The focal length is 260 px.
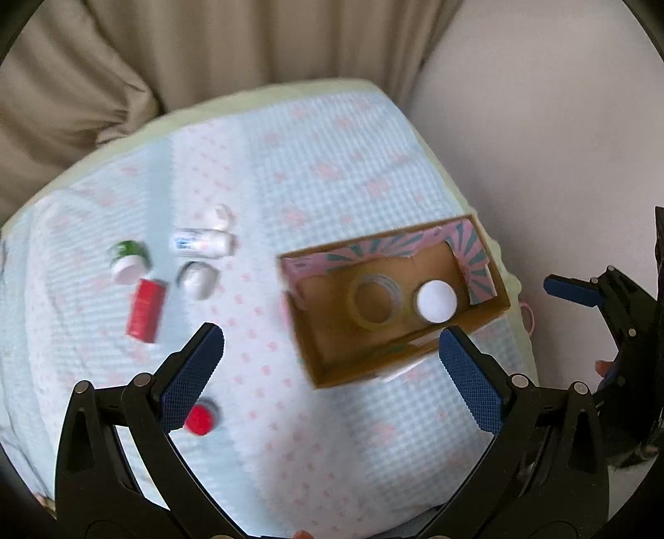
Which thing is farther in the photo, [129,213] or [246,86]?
[246,86]

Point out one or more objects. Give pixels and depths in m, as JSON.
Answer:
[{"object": "red cap", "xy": [201, 419], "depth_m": 0.290}, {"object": "white jar", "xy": [198, 280], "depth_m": 0.372}, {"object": "white round lid", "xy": [437, 302], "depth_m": 0.369}, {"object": "labelled white bottle", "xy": [202, 244], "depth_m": 0.390}, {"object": "green-topped jar", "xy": [128, 258], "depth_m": 0.337}, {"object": "blue checked cloth", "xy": [316, 166], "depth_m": 0.480}]

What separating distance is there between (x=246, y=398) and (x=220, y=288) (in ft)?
0.603

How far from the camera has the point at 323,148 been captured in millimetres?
497

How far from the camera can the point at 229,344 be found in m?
0.363

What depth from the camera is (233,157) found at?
0.473 meters

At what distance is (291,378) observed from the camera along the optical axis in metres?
0.356

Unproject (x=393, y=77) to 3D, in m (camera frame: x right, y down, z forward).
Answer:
(0.200, -0.587, 0.664)

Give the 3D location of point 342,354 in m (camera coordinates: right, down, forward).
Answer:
(0.016, 0.147, 0.368)

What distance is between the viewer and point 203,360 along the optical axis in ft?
0.286

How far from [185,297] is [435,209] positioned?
1.611ft

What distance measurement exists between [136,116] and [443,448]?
99.6 centimetres

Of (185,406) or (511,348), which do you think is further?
(511,348)

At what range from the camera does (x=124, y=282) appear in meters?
0.359

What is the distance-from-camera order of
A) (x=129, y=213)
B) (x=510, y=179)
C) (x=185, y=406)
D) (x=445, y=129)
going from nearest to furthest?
(x=185, y=406), (x=129, y=213), (x=510, y=179), (x=445, y=129)

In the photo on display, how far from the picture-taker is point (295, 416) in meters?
0.334

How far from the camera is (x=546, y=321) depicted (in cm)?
48.3

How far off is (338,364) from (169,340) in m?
0.283
